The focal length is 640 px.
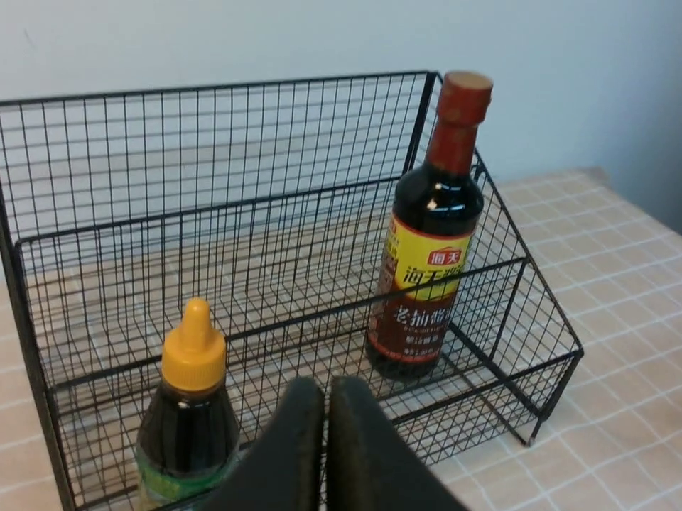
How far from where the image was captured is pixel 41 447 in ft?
1.552

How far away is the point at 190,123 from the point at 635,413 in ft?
1.614

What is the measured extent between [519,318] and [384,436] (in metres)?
0.628

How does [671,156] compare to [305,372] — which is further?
[671,156]

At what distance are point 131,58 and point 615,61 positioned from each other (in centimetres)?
64.0

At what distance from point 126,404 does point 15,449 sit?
3.32 inches

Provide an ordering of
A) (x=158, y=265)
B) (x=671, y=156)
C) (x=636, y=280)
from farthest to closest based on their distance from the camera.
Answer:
(x=671, y=156), (x=636, y=280), (x=158, y=265)

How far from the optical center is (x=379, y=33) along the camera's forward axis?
2.153 ft

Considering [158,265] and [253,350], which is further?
[158,265]

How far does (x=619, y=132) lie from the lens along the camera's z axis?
0.978 meters

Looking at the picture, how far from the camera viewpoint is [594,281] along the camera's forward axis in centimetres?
77.2

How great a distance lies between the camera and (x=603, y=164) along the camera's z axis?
3.312 feet

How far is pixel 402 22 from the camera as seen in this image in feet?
2.176

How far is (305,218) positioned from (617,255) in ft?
1.305

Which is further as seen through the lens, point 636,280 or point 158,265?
point 636,280

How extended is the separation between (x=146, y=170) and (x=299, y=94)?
0.553ft

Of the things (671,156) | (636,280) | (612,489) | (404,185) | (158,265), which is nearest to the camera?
(404,185)

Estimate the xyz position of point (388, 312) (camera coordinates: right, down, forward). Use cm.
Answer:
(3.6, 4.4, 49.3)

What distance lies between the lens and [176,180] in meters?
0.629

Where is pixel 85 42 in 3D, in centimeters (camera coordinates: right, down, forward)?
(-20.7, -17.2, 51.6)

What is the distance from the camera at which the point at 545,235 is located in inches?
32.98

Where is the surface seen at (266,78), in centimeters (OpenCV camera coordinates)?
(-7.2, -17.2, 62.2)

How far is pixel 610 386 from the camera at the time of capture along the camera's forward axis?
625mm
